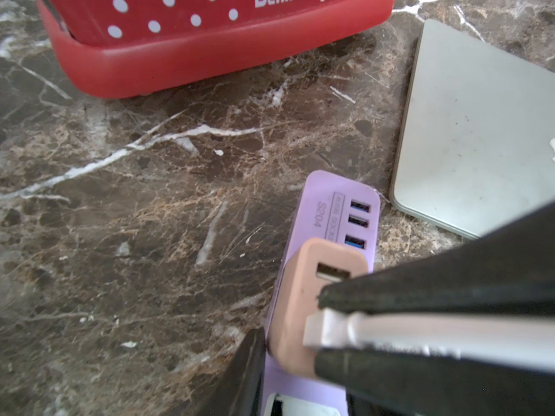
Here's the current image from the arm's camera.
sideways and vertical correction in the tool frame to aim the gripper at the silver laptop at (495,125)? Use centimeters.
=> right by 17.4 / up by 5.5
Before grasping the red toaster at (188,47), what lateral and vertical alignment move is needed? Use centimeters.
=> left by 7.3 / up by 10.7
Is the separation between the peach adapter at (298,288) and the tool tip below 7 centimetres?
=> yep
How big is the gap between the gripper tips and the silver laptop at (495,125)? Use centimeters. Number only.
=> 24.1
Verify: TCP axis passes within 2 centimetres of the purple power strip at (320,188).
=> nope
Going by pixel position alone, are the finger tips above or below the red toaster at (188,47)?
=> below
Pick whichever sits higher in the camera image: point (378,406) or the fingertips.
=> the fingertips
